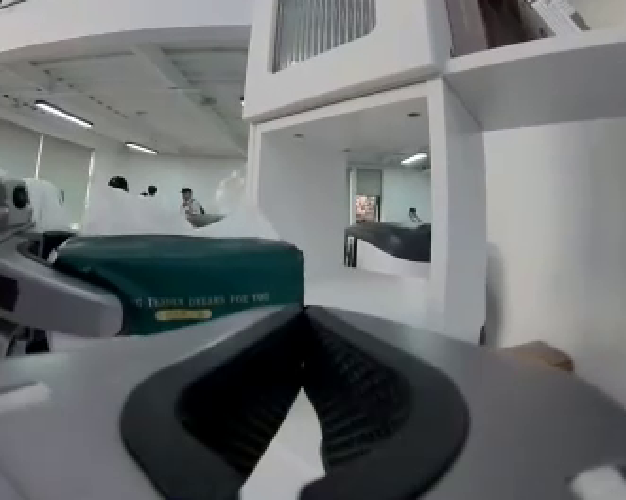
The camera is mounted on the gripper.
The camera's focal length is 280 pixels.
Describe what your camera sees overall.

My gripper's black-lined fingers are in the foreground, with a dark green item with pale lettering just beyond them on the left. White shelving stands to the right, with an opening in the middle of the view. In the background is a bright room with ceiling lights and a few people.

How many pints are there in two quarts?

Four pints

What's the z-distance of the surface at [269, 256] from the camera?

Roughly 7.2 inches from the viewpoint.

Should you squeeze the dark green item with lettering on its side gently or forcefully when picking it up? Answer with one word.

Gently

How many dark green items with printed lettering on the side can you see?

There is one dark green item with printed lettering.

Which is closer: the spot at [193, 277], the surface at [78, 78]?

The closer one is the spot at [193, 277].

